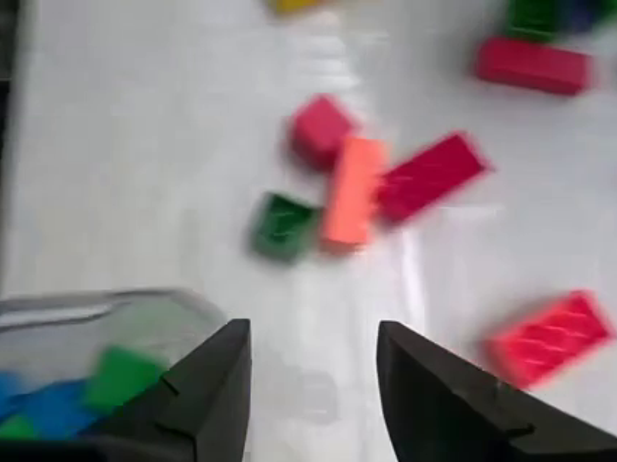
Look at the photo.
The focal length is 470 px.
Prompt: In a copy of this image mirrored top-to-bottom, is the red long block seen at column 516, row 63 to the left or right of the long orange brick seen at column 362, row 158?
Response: right

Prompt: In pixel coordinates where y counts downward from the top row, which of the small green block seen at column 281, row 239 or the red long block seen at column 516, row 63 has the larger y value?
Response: the small green block

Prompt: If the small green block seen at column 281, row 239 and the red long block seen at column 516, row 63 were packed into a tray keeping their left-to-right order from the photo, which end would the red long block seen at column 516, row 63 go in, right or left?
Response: right

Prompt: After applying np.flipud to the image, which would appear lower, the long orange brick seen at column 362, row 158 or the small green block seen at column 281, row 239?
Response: the long orange brick

